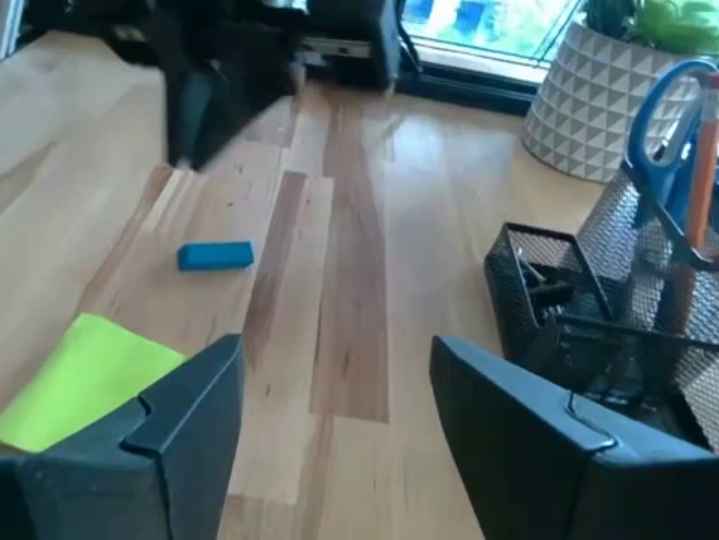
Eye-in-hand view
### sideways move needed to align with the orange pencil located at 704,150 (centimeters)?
About 16.9 centimeters right, I think.

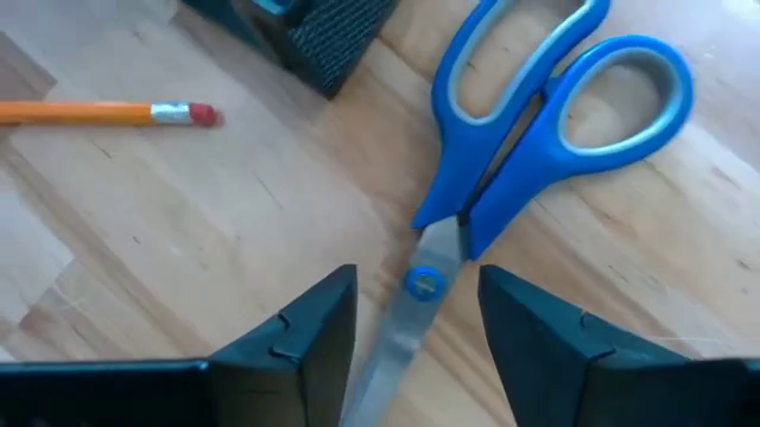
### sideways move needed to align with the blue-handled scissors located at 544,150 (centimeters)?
About 3.9 centimeters right, I think.

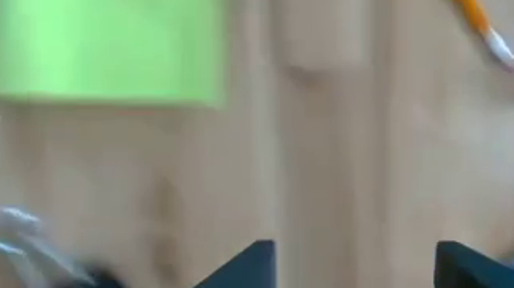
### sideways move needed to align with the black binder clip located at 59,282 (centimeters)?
About 10.7 centimeters left, I think.

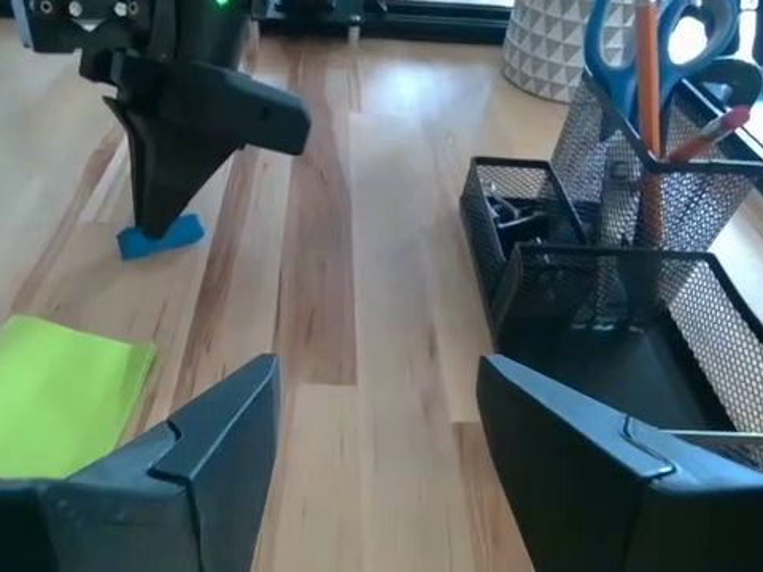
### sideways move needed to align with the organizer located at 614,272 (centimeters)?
About 13.1 centimeters right, I think.

